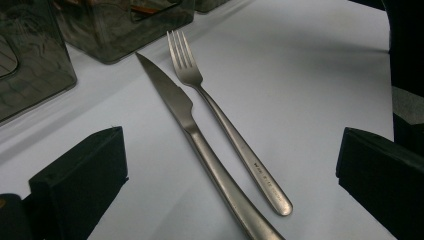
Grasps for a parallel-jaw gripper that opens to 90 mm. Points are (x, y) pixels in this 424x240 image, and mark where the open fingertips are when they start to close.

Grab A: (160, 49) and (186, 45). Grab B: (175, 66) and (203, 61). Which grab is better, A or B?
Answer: A

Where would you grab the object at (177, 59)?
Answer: [[159, 59], [201, 55]]

